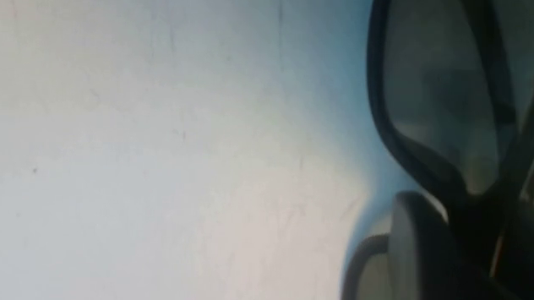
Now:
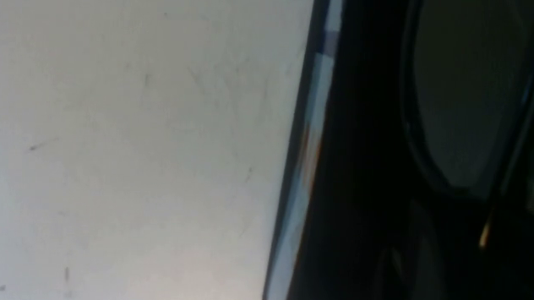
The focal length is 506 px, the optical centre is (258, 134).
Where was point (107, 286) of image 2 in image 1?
out of view
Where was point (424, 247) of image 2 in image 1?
on the gripper
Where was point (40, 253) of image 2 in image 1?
out of view
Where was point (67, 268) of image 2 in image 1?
out of view
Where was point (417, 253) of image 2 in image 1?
on the gripper
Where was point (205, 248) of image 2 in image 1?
out of view
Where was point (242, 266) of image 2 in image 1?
out of view
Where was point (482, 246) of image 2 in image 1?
on the gripper
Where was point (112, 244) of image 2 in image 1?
out of view
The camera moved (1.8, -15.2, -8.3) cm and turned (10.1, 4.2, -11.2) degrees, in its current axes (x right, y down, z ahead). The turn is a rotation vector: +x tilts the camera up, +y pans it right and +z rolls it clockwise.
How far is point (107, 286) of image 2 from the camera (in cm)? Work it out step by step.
Same point in image 1: out of view, so can't triangulate
Depth by eye ≈ 18.5 cm
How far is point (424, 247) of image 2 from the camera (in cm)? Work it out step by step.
Same point in image 1: it moves with the camera, so can't triangulate
Depth by eye ≈ 10.2 cm
